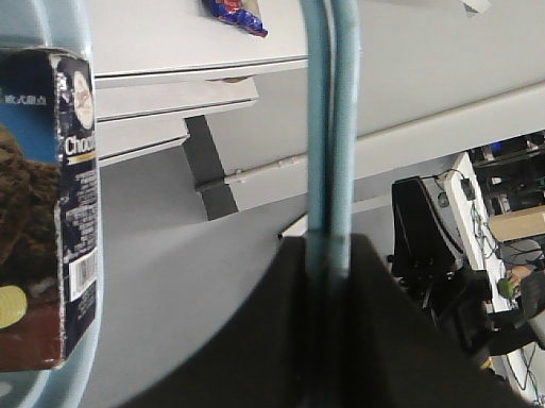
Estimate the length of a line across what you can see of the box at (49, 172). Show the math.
True span ≈ 12.9 cm
Edge pixels: (49, 49), (49, 368)
Span in pixels = 368 − 49 = 319 px
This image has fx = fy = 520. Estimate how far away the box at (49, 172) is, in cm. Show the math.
Depth = focal length × true span / span in pixels = 520 × 12.9 / 319 = 21.0 cm
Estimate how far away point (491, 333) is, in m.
0.403
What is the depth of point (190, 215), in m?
1.580
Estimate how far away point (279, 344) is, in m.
0.075
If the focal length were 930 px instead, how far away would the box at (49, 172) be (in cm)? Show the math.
Depth = focal length × true span / span in pixels = 930 × 12.9 / 319 = 37.6 cm
